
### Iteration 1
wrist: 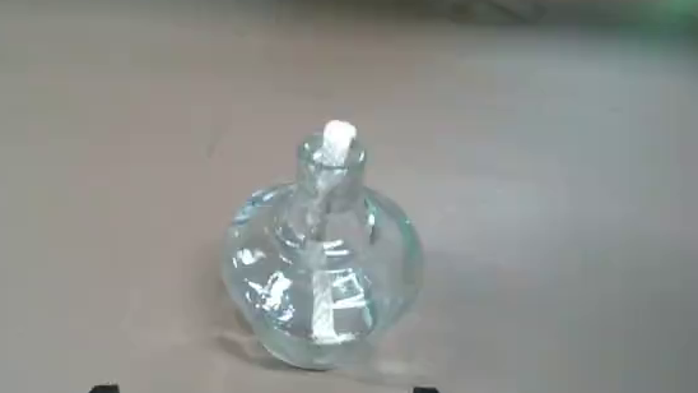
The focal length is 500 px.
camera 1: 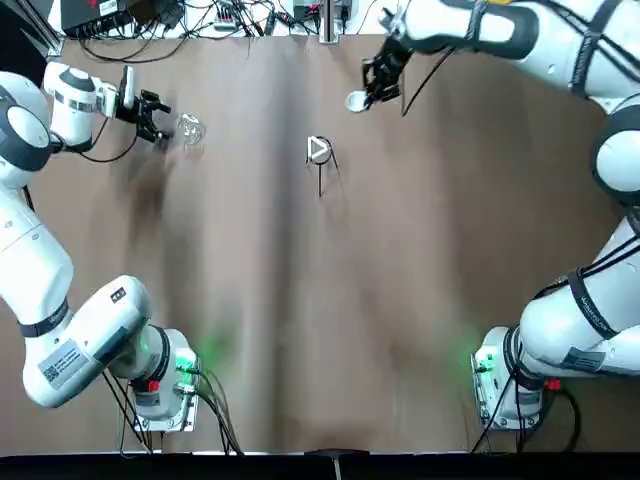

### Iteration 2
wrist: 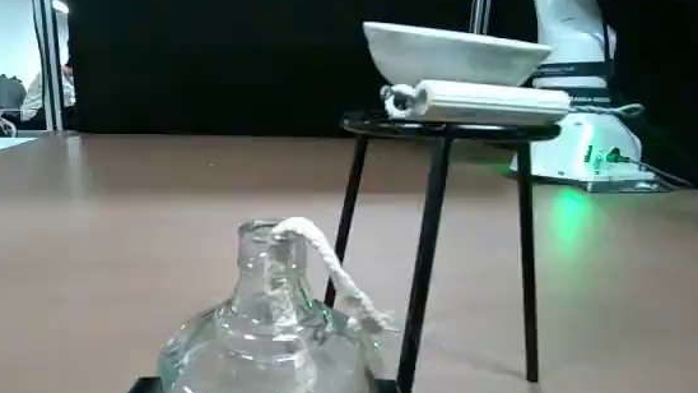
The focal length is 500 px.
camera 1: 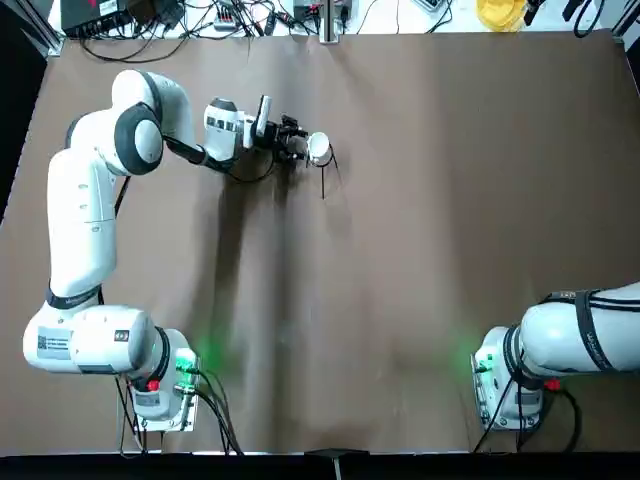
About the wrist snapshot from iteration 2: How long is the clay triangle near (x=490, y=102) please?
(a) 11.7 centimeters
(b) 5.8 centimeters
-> b
